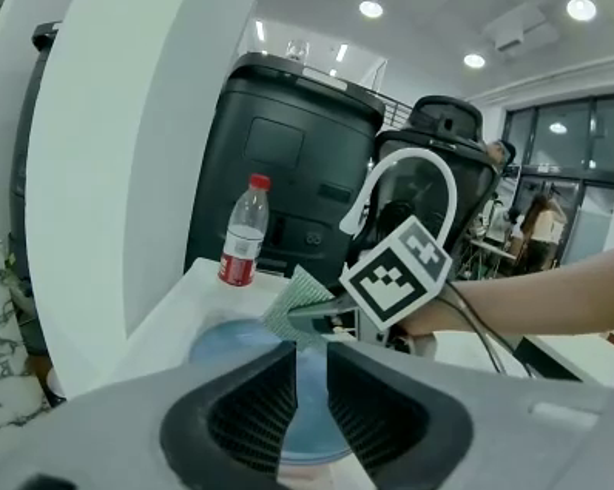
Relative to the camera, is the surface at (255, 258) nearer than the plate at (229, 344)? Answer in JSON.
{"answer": false}
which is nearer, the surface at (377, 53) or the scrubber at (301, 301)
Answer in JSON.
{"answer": "scrubber at (301, 301)"}
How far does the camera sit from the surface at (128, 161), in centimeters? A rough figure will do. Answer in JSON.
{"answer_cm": 23}
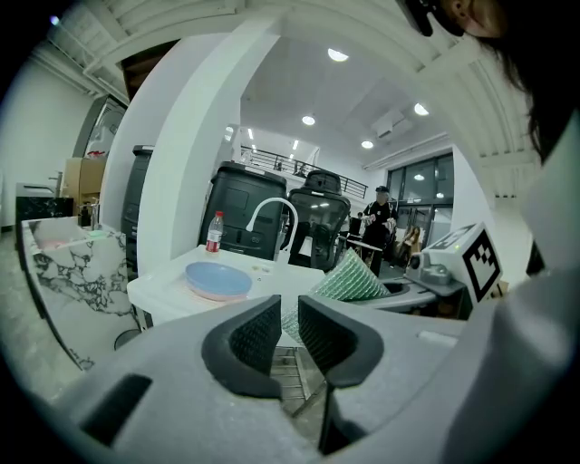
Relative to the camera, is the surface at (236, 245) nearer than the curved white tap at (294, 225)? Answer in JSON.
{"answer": false}
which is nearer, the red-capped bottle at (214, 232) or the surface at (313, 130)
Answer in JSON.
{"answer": "red-capped bottle at (214, 232)"}
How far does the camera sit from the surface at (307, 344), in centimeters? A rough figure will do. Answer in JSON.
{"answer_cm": 8}
